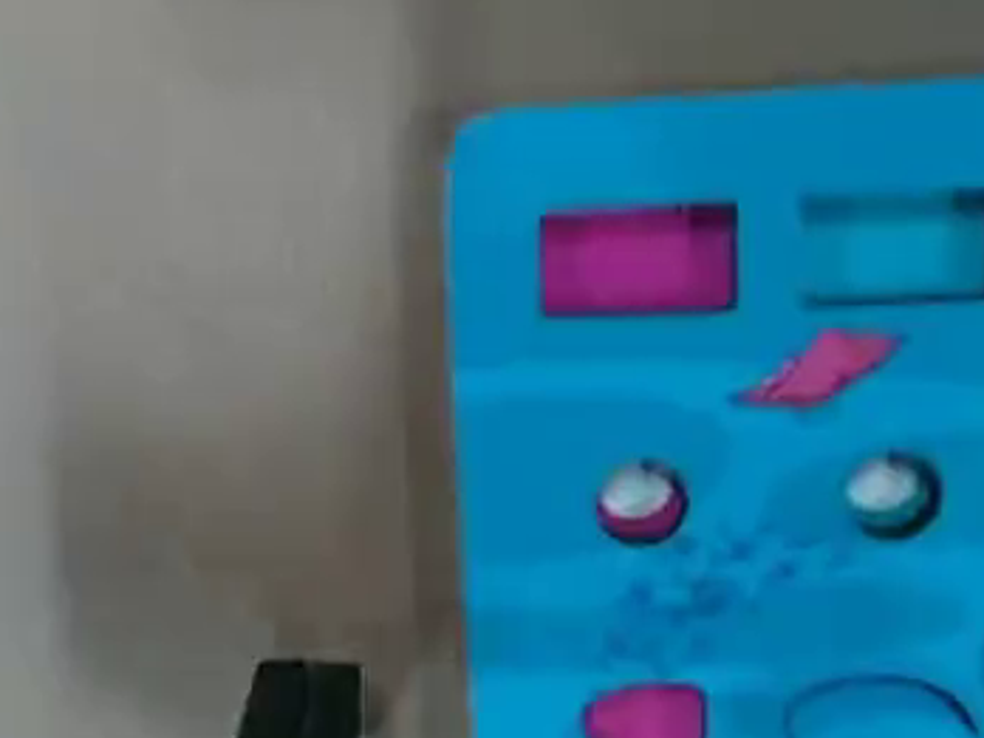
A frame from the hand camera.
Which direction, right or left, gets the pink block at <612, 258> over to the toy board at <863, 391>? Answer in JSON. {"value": "right"}
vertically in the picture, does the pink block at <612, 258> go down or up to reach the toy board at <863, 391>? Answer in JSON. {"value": "down"}
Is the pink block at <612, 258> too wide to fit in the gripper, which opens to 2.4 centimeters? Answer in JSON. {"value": false}
